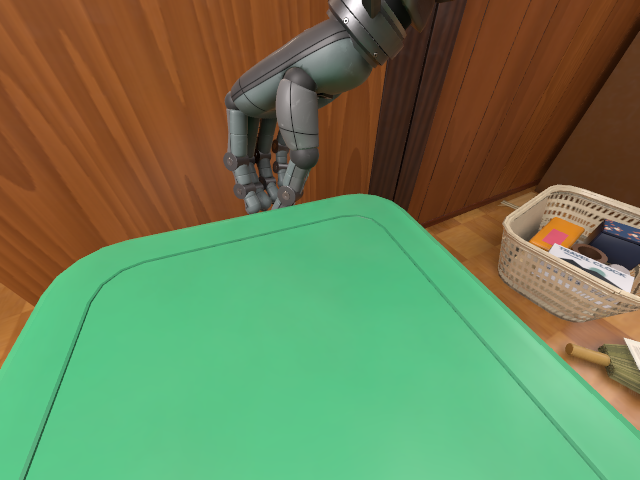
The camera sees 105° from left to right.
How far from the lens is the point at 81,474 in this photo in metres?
0.090

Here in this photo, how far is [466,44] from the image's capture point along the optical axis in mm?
551

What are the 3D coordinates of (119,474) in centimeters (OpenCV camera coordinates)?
(-7.3, 8.5, 9.0)

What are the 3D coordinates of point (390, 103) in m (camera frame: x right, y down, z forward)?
(0.147, -0.284, 0.515)

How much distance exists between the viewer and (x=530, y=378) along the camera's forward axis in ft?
0.368

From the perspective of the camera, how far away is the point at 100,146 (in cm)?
34.7

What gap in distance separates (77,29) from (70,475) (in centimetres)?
41.3

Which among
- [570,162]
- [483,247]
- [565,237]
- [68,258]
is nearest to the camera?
[68,258]

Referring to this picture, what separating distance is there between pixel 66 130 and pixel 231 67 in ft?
0.760

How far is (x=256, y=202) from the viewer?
26.6 centimetres

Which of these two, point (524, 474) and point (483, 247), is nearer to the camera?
point (524, 474)

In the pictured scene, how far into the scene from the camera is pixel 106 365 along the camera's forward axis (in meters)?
0.118

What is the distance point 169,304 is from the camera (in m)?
0.142

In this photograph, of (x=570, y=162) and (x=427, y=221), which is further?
(x=570, y=162)

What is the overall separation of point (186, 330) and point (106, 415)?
0.137 ft

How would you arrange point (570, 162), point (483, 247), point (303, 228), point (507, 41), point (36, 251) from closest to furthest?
1. point (303, 228)
2. point (36, 251)
3. point (507, 41)
4. point (483, 247)
5. point (570, 162)

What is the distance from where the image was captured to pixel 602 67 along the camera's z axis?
847 mm

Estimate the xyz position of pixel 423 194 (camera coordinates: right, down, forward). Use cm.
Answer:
(34.3, -15.1, 82.0)

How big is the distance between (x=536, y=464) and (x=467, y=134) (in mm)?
841

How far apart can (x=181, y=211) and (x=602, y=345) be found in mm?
990

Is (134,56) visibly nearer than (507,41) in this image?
Yes

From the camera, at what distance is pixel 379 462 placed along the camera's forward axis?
0.300 ft

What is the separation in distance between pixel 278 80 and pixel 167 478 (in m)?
0.241
